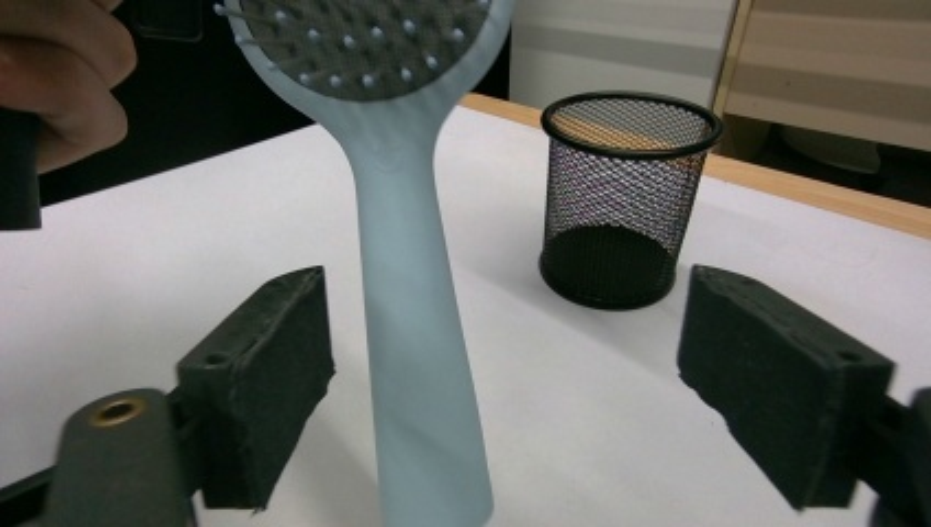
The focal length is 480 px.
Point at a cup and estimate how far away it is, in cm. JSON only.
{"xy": [642, 192], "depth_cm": 23.0}
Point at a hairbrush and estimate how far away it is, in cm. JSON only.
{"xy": [374, 62], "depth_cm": 11.4}
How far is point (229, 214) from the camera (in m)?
0.388
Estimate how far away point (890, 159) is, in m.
1.558
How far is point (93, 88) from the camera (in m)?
0.132
